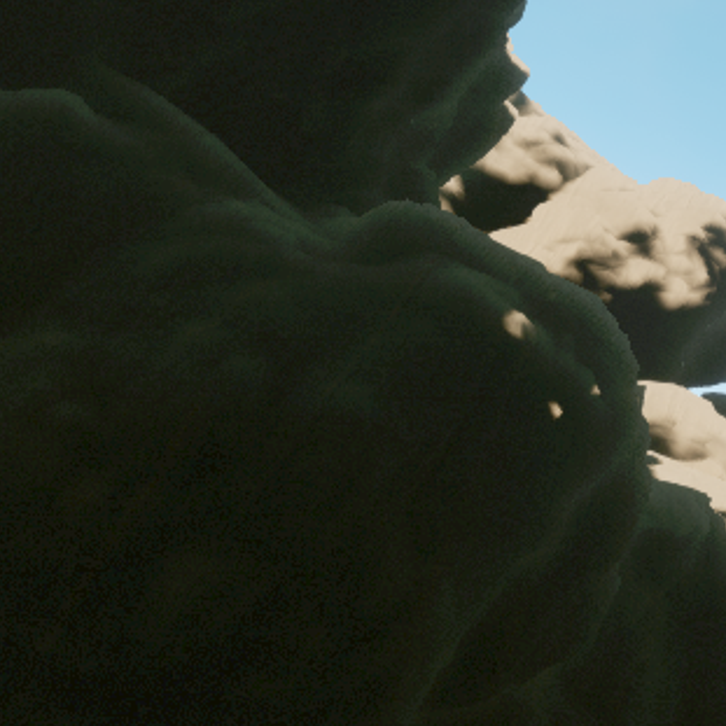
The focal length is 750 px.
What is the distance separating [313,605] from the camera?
1317 cm

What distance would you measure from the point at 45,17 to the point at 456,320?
16427 mm

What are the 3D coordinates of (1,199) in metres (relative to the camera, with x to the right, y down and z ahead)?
(-8.29, -3.82, 19.20)

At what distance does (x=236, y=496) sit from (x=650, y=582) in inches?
761

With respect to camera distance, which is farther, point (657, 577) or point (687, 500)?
point (687, 500)

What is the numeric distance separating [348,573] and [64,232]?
11.1m

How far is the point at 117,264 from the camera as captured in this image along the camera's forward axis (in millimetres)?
18528

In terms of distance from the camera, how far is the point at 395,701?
1300cm

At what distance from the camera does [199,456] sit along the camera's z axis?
1459 cm

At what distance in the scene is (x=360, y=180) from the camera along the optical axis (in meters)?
31.8

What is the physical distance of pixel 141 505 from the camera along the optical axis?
45.9ft

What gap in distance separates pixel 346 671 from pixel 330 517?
2626mm

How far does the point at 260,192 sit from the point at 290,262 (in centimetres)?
554

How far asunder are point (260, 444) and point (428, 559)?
12.8 ft

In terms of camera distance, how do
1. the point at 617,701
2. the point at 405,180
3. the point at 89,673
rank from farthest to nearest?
the point at 405,180 → the point at 617,701 → the point at 89,673

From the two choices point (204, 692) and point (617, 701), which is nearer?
point (204, 692)

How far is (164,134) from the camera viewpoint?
23.0m

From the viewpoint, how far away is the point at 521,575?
2042cm

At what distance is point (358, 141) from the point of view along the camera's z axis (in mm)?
32433

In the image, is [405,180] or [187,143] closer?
[187,143]

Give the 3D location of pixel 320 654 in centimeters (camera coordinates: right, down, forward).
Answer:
(-61, 490, 1272)

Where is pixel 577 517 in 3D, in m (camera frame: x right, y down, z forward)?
(6.30, 4.49, 20.90)

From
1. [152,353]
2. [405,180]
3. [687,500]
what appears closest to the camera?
[152,353]
